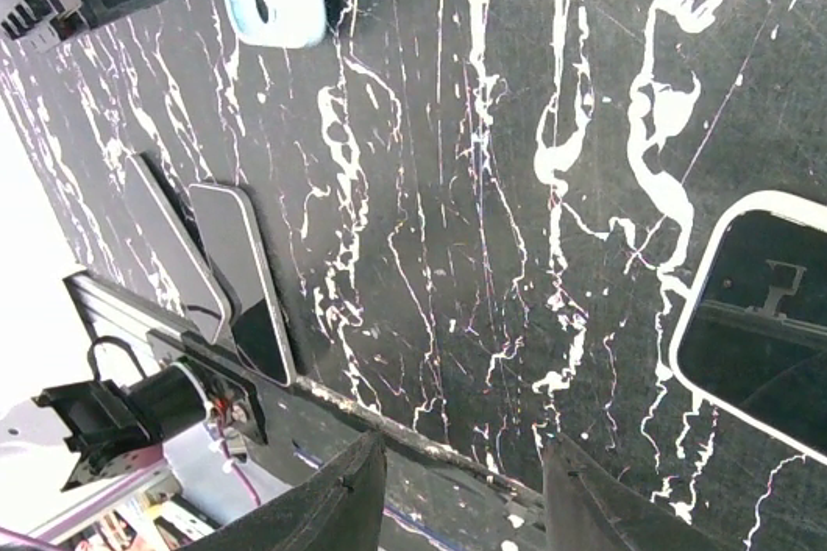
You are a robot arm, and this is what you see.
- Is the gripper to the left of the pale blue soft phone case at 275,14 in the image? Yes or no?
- No
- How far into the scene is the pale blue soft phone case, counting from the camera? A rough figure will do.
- 0.29 m
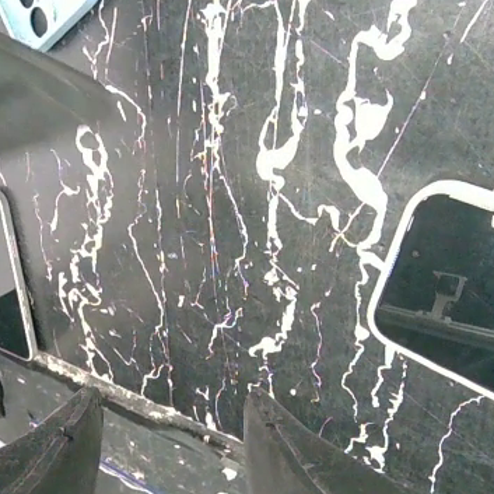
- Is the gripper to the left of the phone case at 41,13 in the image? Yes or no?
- No
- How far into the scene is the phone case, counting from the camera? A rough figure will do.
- 0.32 m
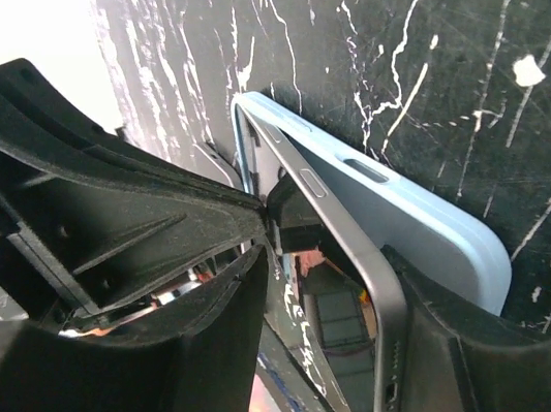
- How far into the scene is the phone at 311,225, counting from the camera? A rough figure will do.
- 0.18 m
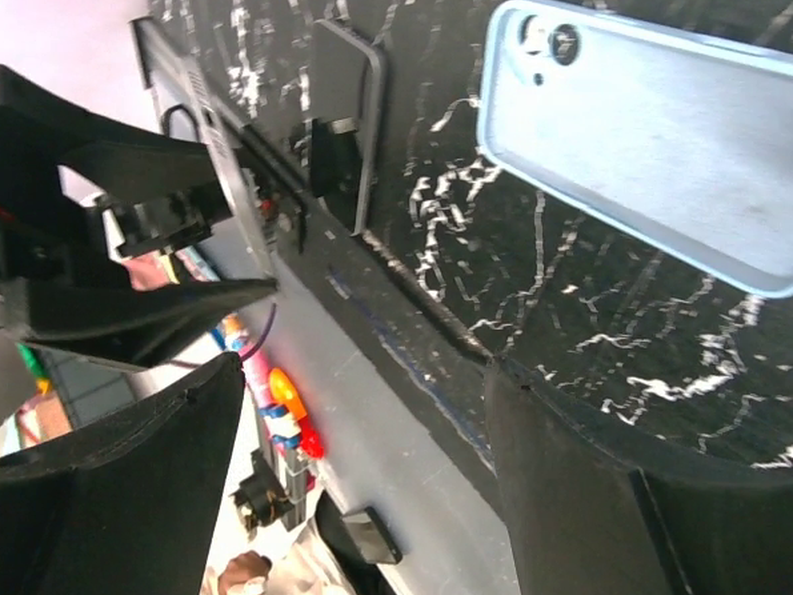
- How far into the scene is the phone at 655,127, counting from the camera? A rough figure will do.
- 0.20 m
